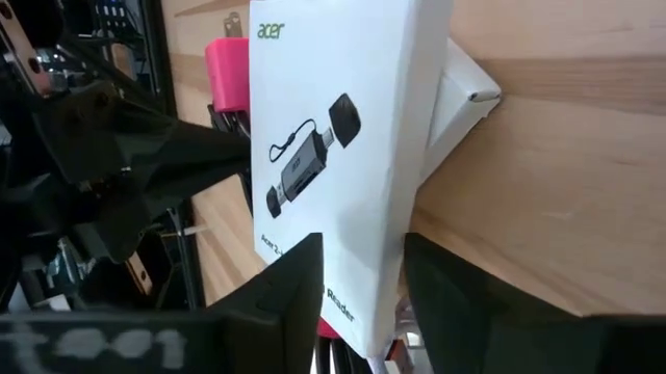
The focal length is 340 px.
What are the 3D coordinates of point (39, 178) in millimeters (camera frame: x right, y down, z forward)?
(-124, -5, 139)

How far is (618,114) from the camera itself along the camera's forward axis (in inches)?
2.56

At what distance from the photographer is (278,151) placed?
0.438 feet

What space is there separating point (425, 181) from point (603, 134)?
4.9 centimetres

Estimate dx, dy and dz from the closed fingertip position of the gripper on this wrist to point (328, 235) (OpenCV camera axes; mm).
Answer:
(-12, -4, 6)

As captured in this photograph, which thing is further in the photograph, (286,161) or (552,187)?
(286,161)

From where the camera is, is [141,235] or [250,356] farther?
[141,235]

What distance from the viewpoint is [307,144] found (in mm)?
117

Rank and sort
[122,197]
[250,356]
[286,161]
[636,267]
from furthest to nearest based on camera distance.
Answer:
[122,197] > [286,161] > [636,267] > [250,356]

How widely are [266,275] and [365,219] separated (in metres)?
0.037

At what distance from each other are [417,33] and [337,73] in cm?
2.9

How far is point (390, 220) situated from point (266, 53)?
0.082 m

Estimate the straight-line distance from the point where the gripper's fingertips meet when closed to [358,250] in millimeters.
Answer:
5

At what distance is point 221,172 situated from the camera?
0.175 meters

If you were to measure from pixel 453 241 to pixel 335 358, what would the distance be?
9.4 centimetres

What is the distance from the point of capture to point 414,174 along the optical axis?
0.306ft

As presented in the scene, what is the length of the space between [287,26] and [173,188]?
0.323 ft

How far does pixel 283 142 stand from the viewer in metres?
0.130

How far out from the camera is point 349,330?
12.0cm

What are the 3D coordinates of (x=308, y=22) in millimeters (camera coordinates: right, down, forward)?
(-9, -54, 107)

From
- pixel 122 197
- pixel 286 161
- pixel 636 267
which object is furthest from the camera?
pixel 122 197

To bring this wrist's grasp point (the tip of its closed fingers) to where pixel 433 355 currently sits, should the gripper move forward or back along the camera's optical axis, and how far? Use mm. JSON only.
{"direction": "back", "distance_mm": 26}

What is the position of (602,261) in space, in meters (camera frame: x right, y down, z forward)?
(0.059, 0.016, 0.073)

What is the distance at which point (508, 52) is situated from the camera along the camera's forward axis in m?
0.079

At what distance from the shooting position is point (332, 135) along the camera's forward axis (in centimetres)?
10.5

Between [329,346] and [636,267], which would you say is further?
[329,346]

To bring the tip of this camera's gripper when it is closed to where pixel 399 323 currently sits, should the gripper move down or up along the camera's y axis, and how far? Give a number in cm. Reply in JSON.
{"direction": "down", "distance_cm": 3.1}
